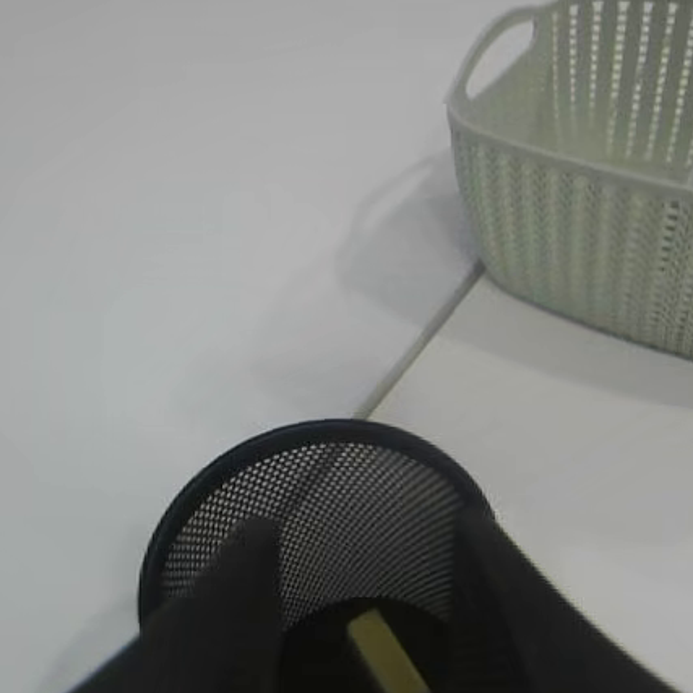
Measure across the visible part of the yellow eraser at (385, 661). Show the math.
Actual span ≈ 1.2 cm
Endpoints: (371, 670), (405, 650)
Apparent span = sqrt((405 - 371)^2 + (670 - 650)^2) = 39 px
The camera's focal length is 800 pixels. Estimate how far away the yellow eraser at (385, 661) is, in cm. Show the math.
Distance = focal length * actual span / apparent span = 800 * 1.2 / 39 = 24.6 cm
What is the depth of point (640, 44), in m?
0.407
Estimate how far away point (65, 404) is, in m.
0.371
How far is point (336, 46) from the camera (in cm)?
60.3
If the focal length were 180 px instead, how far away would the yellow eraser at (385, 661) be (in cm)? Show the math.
Distance = focal length * actual span / apparent span = 180 * 1.2 / 39 = 5.5 cm
